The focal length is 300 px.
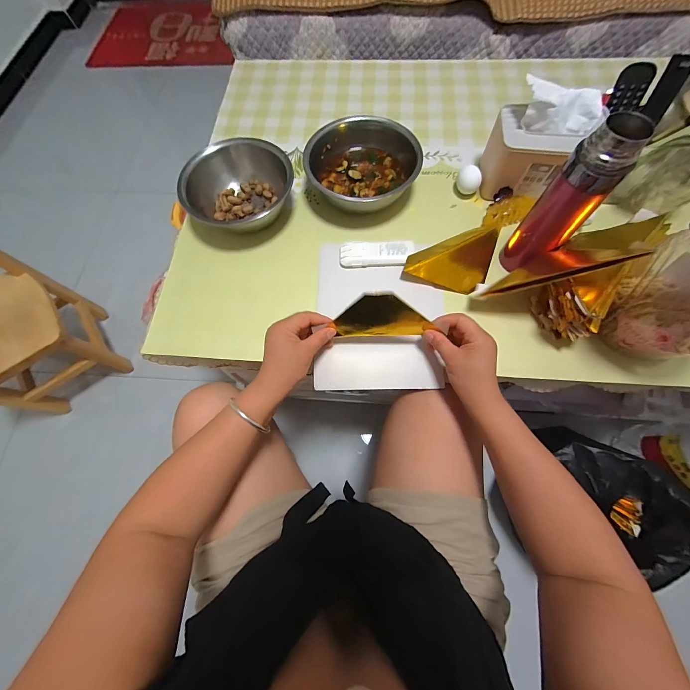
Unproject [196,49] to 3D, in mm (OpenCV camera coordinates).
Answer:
(-866, -1732, 1728)

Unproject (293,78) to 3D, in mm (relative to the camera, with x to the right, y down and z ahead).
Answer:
(-121, -624, 692)

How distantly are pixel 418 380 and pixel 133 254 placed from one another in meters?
1.453

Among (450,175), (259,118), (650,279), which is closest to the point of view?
(650,279)

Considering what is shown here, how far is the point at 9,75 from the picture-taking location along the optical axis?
1687 millimetres

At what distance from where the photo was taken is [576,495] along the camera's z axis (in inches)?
12.34

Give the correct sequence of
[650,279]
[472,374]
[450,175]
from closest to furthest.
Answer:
1. [472,374]
2. [650,279]
3. [450,175]

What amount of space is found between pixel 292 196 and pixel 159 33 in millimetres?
2325

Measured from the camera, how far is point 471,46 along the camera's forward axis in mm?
973

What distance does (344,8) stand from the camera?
94.8 centimetres

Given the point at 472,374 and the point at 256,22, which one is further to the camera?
the point at 256,22

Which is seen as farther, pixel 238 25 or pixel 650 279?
pixel 238 25

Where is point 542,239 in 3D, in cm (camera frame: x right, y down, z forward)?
(28.3, -15.1, 42.2)

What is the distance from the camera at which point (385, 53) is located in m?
1.004

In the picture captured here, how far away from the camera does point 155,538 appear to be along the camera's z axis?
290 mm

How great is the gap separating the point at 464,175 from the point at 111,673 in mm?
721

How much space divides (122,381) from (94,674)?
1.057 meters

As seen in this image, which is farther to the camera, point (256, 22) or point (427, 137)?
point (256, 22)

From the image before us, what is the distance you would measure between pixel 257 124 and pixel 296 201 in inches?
9.49

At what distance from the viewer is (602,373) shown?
0.432m

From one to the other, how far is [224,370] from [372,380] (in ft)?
1.199

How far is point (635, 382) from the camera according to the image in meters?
0.428

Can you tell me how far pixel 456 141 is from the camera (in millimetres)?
608
